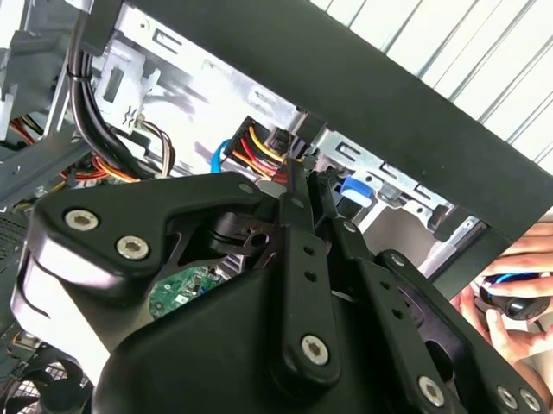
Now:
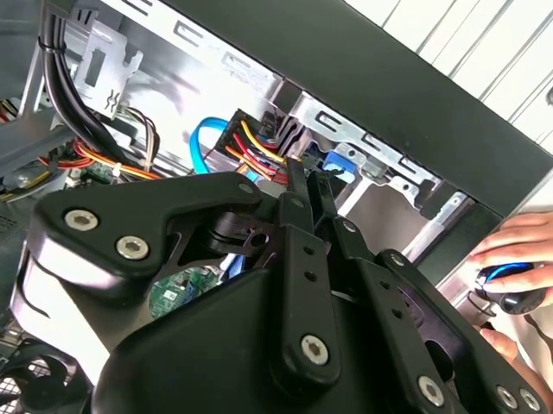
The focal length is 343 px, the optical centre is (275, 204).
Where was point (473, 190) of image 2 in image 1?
[485, 214]
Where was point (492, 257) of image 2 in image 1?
[500, 266]
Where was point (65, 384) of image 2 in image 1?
[81, 385]
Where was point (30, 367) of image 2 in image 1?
[47, 370]
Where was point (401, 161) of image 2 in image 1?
[416, 188]
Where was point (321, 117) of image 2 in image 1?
[342, 148]
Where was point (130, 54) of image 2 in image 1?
[148, 72]
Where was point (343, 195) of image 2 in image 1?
[359, 216]
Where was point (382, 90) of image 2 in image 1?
[401, 124]
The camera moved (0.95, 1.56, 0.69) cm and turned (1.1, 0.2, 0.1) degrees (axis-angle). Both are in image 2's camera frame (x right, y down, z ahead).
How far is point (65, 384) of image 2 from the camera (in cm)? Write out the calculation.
Match in image 1: (81, 385)
Lens distortion: small
With the camera's turn undone = (81, 385) rotated by (-1.1, -0.2, -0.1) degrees = (78, 394)
Shift in x = 78 − 65 = 13 px
Pixels from centre = 78 − 275 = -197 px
Depth = (focal length × move right − pixels from centre × move ahead) ÷ shift = (343 × 0.95 − (-197) × 0.69) ÷ 13 = (325.85 − (-135.93)) ÷ 13 = 461.78 ÷ 13 = 35.5 cm
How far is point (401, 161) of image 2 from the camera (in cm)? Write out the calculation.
Match in image 1: (416, 188)
Lens distortion: small
With the camera's turn undone = (416, 188) rotated by (-1.1, -0.2, -0.1) degrees = (414, 194)
Shift in y = 194 − 161 = 33 px
Pixels from centre = 194 − 204 = -10 px
Depth = (focal length × move down − pixels from centre × move ahead) ÷ shift = (343 × 1.56 − (-10) × 0.69) ÷ 33 = (535.08 − (-6.9)) ÷ 33 = 541.98 ÷ 33 = 16.4 cm
